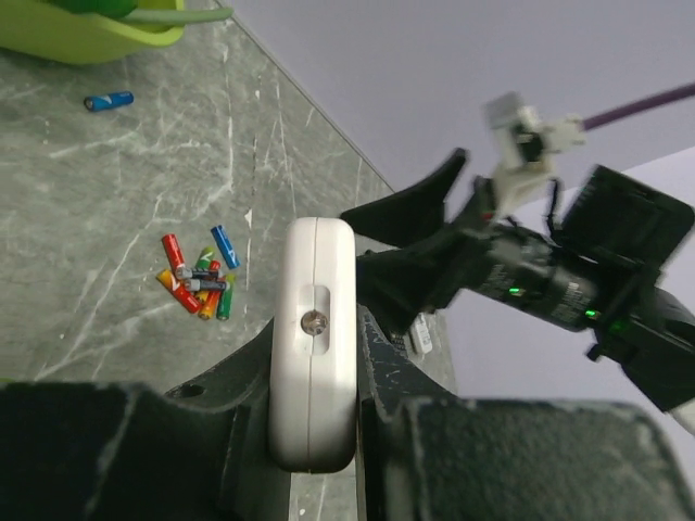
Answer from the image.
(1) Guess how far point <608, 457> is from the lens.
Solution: It's roughly 3.2 cm from the lens.
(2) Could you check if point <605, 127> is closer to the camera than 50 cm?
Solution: no
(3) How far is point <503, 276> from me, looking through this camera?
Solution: It's 29.9 cm away.
